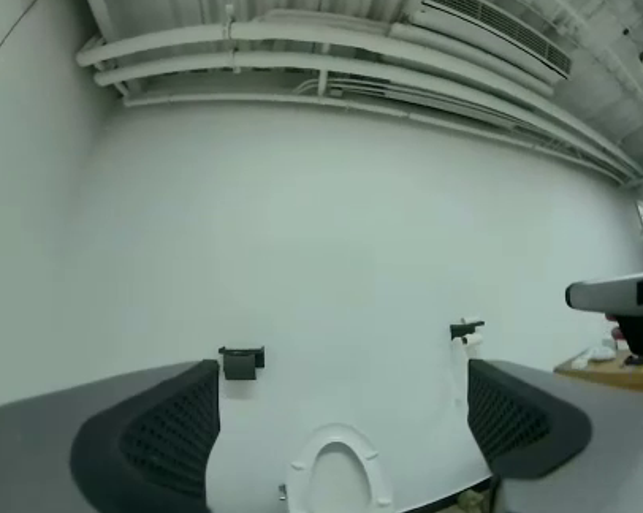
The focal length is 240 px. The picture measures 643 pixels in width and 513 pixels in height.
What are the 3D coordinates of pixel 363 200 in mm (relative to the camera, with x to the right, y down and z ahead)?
(225, -307, 1256)

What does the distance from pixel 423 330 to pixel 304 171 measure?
3.437 feet

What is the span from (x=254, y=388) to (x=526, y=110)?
253.3 cm

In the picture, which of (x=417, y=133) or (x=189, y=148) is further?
(x=417, y=133)

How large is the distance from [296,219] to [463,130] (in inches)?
58.95

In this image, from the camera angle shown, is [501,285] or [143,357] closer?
[143,357]

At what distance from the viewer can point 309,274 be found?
44.10 inches

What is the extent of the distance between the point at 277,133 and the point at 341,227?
2.249 ft

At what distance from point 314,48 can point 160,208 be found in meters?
1.283

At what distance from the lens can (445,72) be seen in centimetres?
112.8

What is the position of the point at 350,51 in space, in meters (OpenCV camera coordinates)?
(0.163, -1.367, 1.280)

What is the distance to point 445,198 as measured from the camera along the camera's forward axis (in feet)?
4.368

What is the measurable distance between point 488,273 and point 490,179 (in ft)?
2.399

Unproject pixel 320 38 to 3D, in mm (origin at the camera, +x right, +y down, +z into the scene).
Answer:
(-31, -1083, 939)

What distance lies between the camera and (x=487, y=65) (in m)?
1.027

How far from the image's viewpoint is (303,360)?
3.343 feet

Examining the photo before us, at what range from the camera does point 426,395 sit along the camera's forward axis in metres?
1.022

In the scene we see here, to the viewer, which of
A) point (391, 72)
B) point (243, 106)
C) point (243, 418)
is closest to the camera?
point (243, 418)

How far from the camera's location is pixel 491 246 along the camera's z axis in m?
1.289

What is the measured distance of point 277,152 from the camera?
4.178 ft

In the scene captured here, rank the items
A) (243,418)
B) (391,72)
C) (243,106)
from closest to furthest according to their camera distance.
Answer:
(243,418), (391,72), (243,106)

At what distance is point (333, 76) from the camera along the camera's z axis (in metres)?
1.261

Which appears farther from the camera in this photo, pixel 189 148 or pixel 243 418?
pixel 189 148
